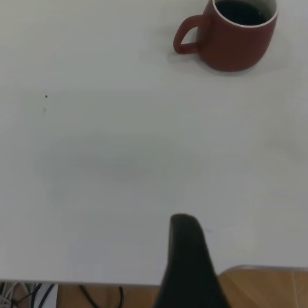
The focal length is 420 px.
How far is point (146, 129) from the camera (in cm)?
53.0
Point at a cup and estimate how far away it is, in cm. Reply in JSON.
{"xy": [234, 29], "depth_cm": 49.6}
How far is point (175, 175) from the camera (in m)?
0.503
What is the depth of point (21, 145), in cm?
52.4
